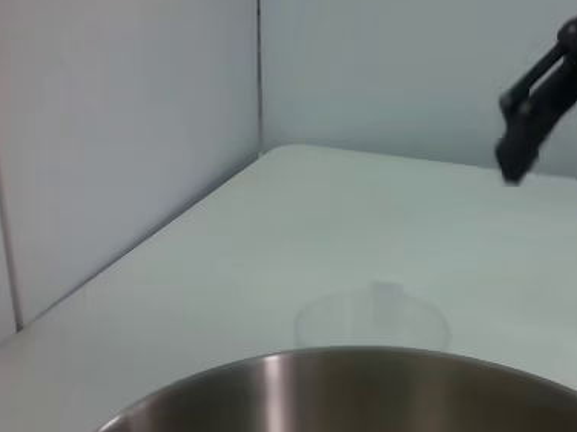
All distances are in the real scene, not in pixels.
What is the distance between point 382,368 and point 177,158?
1.273 ft

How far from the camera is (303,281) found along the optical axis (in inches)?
24.89

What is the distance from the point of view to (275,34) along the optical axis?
0.865 m

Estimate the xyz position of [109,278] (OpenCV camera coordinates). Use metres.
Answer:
(-0.123, 0.043, 0.637)

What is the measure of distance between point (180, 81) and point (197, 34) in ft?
0.142

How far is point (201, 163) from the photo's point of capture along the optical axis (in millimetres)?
785

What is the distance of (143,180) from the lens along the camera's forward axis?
0.692 meters

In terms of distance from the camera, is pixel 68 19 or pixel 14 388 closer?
pixel 14 388

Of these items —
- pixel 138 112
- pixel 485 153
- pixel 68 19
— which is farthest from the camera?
pixel 485 153

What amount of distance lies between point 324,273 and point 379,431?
0.849ft

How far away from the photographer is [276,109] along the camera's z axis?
0.894m

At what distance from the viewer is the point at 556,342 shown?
556 mm

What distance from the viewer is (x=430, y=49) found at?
0.835 meters

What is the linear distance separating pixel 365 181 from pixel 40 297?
0.325 m

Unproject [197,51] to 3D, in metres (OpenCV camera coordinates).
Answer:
(-0.072, -0.130, 0.747)

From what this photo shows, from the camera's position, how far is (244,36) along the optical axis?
83.2cm

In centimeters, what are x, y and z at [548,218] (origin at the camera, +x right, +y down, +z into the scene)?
(20.1, 0.2, 73.2)

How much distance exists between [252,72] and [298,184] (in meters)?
0.127

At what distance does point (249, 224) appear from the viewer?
2.365ft

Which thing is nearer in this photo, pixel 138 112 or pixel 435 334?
pixel 435 334

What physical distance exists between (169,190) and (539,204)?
0.967 feet

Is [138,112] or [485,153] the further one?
[485,153]

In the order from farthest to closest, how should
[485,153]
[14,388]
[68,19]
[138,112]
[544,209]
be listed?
1. [485,153]
2. [544,209]
3. [138,112]
4. [68,19]
5. [14,388]
